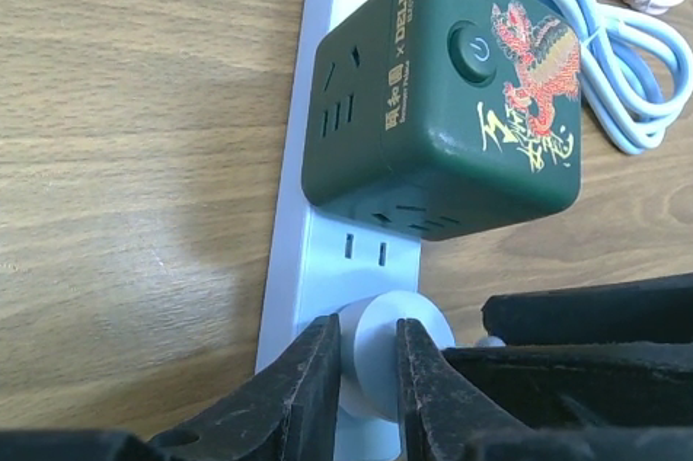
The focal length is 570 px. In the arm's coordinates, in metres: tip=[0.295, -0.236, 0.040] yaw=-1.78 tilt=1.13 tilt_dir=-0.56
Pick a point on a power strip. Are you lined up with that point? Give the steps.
Power strip: at (296, 274)
Where the gripper would land if lowered straight down: (289, 332)
Error right in the picture: about -0.010 m
Error up in the picture: about 0.016 m
Picture right, in the arm's axes = (cos(yaw), sin(yaw)) = (cos(-1.78), sin(-1.78)) = (-0.208, -0.978)
Picture up, in the arm's axes = (-sin(yaw), cos(yaw)) = (0.978, -0.208)
Move = error right * picture right + error up * picture up = -0.010 * (-0.208, -0.978) + 0.016 * (0.978, -0.208) = (0.018, 0.006) m
New position = tip + move = (0.295, -0.236) + (0.018, 0.006) = (0.313, -0.230) m
Length of the move = sqrt(0.018^2 + 0.006^2) = 0.019 m
Lined up (within 0.02 m)? 0.019 < 0.02, so yes
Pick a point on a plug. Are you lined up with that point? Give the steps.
Plug: at (364, 351)
Where the gripper would land if lowered straight down: (289, 332)
Error right in the picture: about -0.002 m
Error up in the picture: about -0.006 m
Picture right, in the arm's axes = (cos(yaw), sin(yaw)) = (cos(-1.78), sin(-1.78)) = (-0.208, -0.978)
Picture up, in the arm's axes = (-sin(yaw), cos(yaw)) = (0.978, -0.208)
Move = error right * picture right + error up * picture up = -0.002 * (-0.208, -0.978) + (-0.006) * (0.978, -0.208) = (-0.005, 0.003) m
New position = tip + move = (0.295, -0.236) + (-0.005, 0.003) = (0.290, -0.233) m
Length of the move = sqrt((-0.005)^2 + 0.003^2) = 0.006 m
Lined up (within 0.02 m)? 0.006 < 0.02, so yes
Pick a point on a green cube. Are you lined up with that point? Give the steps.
Green cube: at (452, 85)
Where the gripper would land if lowered straight down: (289, 332)
Error right in the picture: about -0.003 m
Error up in the picture: about 0.052 m
Picture right, in the arm's axes = (cos(yaw), sin(yaw)) = (cos(-1.78), sin(-1.78)) = (-0.208, -0.978)
Picture up, in the arm's axes = (-sin(yaw), cos(yaw)) = (0.978, -0.208)
Move = error right * picture right + error up * picture up = -0.003 * (-0.208, -0.978) + 0.052 * (0.978, -0.208) = (0.051, -0.008) m
New position = tip + move = (0.295, -0.236) + (0.051, -0.008) = (0.346, -0.244) m
Length of the move = sqrt(0.051^2 + (-0.008)^2) = 0.052 m
Lined up (within 0.02 m)? 0.052 >= 0.02, so no
